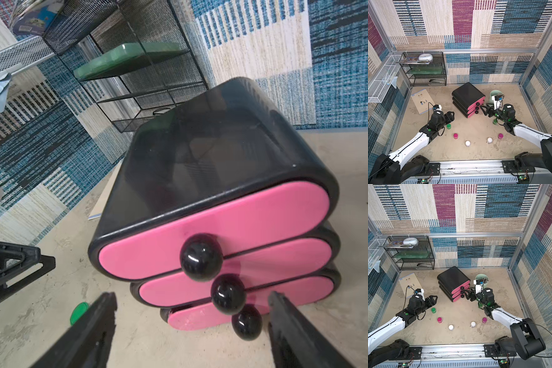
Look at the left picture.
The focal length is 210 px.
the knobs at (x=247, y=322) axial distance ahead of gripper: 60 mm
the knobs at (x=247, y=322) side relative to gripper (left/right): right
